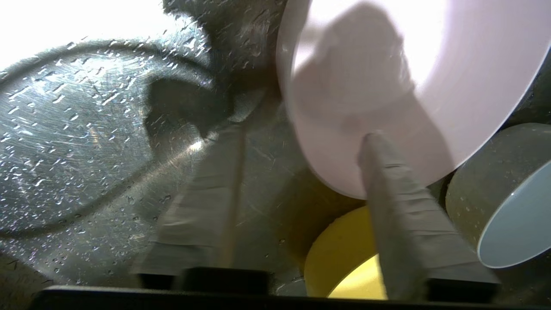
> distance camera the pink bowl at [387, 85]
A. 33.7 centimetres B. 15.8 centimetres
B.
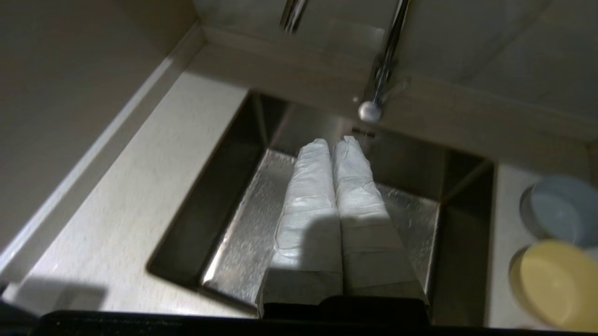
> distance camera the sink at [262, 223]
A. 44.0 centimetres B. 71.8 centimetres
B.
